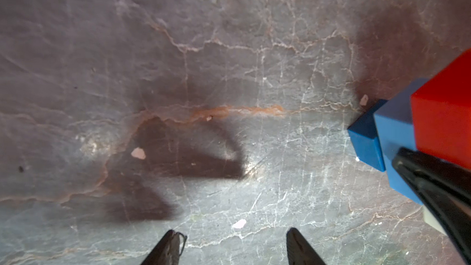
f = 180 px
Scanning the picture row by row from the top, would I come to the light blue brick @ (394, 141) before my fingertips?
Yes

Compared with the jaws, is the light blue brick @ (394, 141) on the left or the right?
Right

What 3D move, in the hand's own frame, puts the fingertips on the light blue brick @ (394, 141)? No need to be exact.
Right: 9 centimetres; up: 4 centimetres; forward: 3 centimetres

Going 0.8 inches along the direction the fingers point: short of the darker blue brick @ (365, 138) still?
Yes

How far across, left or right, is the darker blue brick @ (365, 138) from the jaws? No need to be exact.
Right: 8 centimetres

